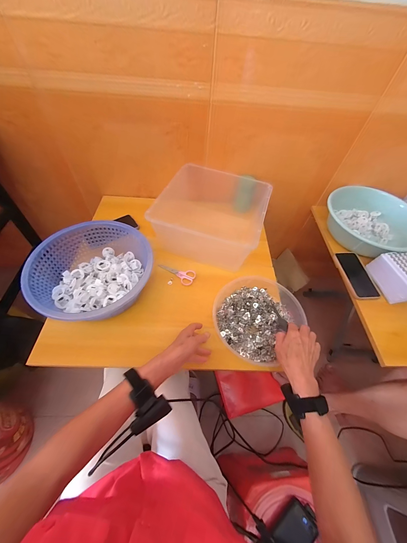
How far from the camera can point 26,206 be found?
81.4cm

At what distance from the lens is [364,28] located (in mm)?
466

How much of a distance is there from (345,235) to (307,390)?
55.6cm

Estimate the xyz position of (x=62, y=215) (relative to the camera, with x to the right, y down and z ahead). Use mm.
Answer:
(-587, -233, 890)

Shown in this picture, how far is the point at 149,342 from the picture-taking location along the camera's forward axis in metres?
0.535

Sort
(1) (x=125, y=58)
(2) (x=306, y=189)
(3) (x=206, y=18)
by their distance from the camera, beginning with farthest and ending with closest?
(2) (x=306, y=189) → (1) (x=125, y=58) → (3) (x=206, y=18)

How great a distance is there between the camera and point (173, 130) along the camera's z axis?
62.9 cm

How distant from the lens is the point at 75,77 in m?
0.552

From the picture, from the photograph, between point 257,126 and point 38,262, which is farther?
point 257,126

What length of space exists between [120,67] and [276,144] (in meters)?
0.470

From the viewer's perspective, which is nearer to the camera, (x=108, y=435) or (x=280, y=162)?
(x=108, y=435)

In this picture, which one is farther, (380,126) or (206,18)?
(380,126)

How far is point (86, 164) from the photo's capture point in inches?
29.14

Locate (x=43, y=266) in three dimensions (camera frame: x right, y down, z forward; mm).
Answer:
(-386, -12, 514)

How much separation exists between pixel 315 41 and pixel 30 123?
77.7cm

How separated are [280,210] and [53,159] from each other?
0.836m

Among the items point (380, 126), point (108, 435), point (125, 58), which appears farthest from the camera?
point (380, 126)

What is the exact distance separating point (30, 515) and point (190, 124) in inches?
31.32

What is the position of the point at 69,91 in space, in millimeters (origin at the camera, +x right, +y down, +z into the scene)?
(-362, -488, 580)

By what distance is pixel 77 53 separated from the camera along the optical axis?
1.662 ft

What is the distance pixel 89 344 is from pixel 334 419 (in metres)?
0.941

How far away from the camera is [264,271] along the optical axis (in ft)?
2.063

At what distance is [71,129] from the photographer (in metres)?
0.653
